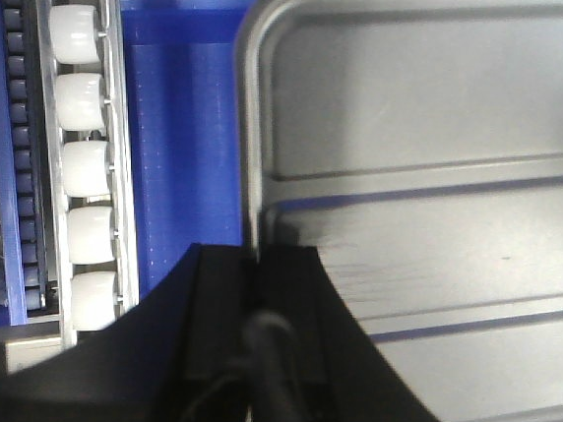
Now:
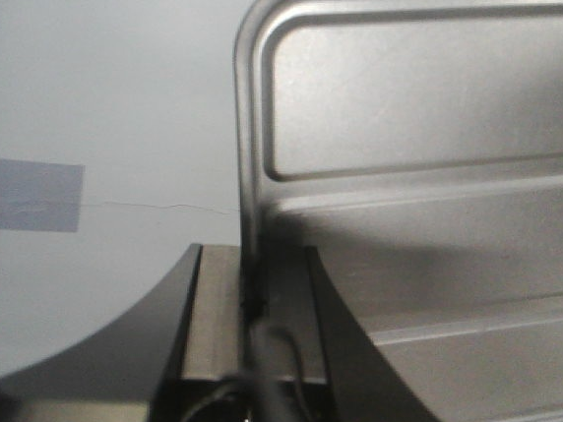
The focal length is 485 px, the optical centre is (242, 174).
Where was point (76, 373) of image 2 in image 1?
[78, 371]
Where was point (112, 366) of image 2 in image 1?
[115, 364]
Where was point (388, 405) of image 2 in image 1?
on the gripper
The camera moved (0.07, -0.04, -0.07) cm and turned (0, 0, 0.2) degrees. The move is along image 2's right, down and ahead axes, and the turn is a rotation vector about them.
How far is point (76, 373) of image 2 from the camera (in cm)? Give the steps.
In image 1: (78, 371)
Lens distortion: small
With the camera's turn undone = (78, 371) rotated by (0, 0, -0.2) degrees = (79, 372)
Parallax in x = 79 - 76 = 3 px, too small to triangulate
Estimated depth ≈ 6.3 cm
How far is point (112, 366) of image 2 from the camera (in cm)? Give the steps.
In image 1: (115, 364)
Lens distortion: small
With the camera's turn undone = (115, 364) rotated by (0, 0, -0.2) degrees = (116, 364)
Parallax in x = 116 - 112 = 4 px, too small to triangulate
Estimated depth ≈ 6.6 cm
